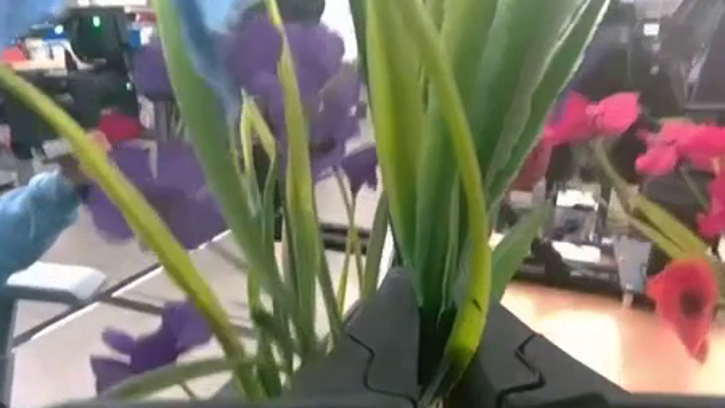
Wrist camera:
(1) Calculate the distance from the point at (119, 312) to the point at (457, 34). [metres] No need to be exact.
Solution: Roughly 2.44 m in a straight line.
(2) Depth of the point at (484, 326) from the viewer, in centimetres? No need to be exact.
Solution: Close to 8 cm.
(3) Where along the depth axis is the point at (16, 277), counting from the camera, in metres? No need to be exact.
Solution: Roughly 0.86 m.
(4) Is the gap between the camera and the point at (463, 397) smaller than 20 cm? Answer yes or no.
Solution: yes
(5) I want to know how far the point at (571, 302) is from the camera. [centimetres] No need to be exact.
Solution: Somewhere near 66 cm.
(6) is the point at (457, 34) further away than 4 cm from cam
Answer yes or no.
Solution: yes
